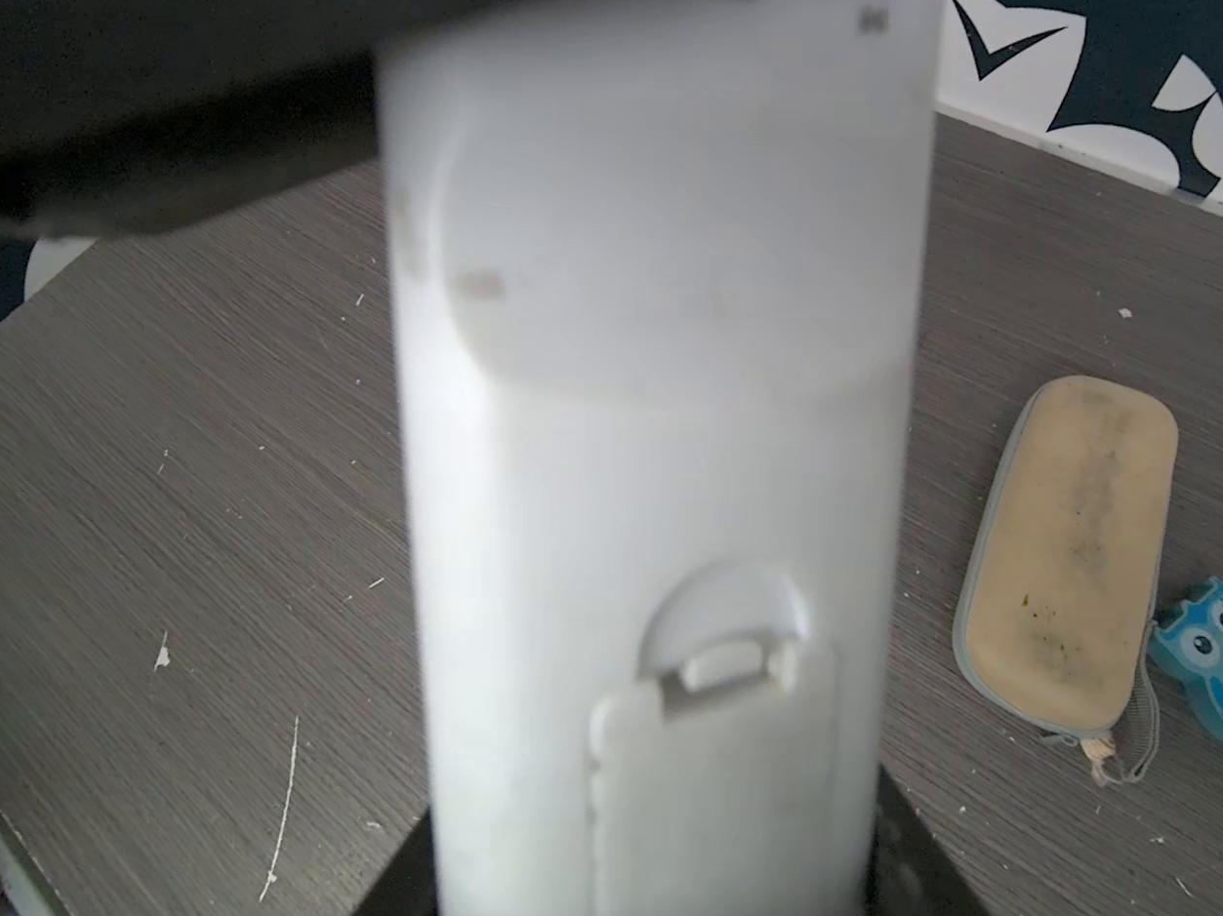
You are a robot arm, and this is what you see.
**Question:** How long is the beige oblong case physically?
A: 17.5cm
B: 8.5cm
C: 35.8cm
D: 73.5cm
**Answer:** A

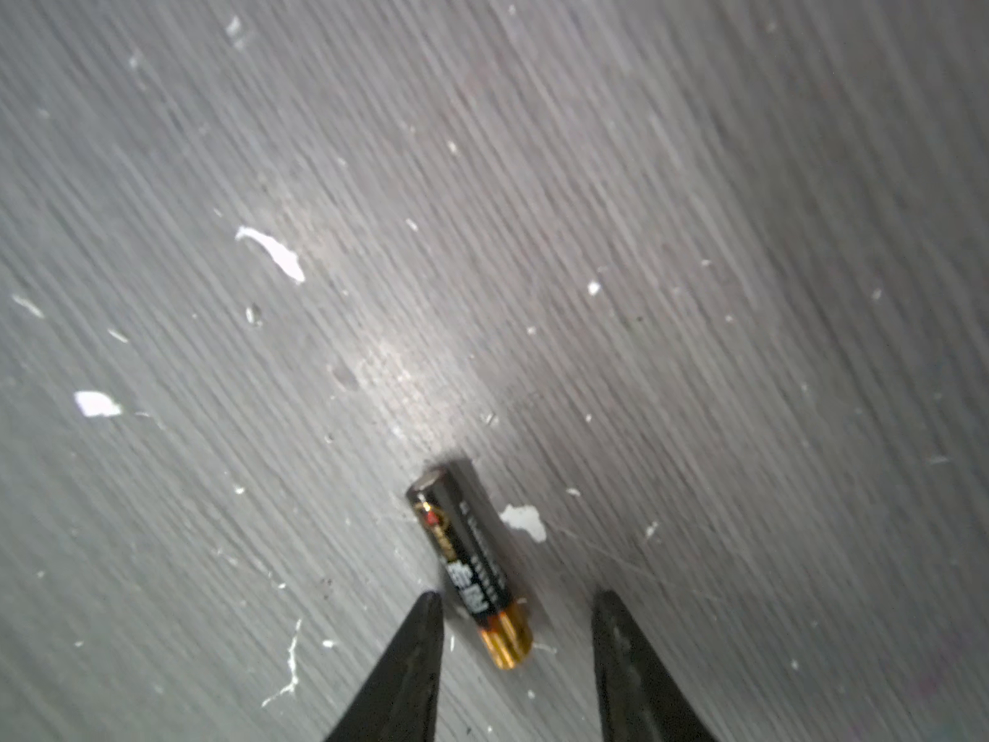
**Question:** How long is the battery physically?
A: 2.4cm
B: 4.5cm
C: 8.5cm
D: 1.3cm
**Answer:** B

